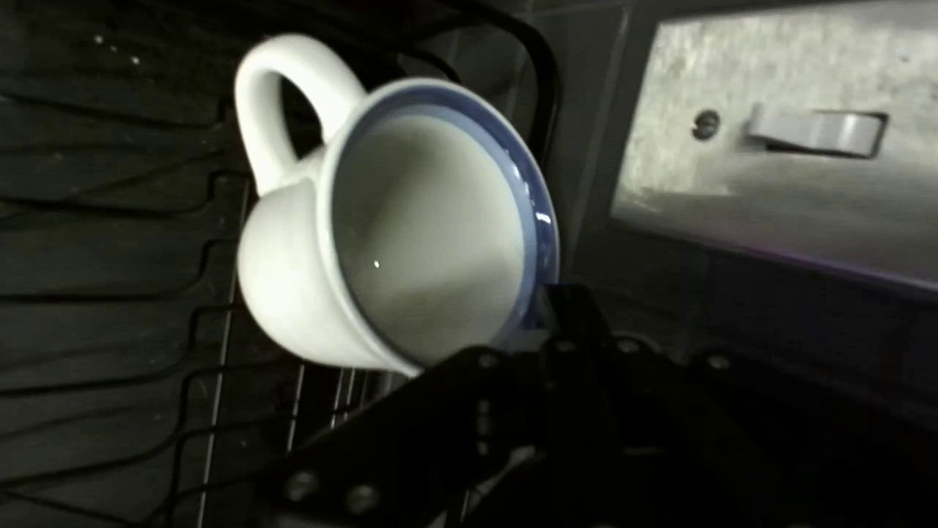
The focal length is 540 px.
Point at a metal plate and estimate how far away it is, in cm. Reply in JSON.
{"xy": [791, 194], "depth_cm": 13.8}
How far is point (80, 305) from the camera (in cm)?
20.0
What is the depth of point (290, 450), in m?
0.262
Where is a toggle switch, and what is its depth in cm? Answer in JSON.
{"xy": [816, 133], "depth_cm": 13.1}
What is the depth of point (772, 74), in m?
0.142
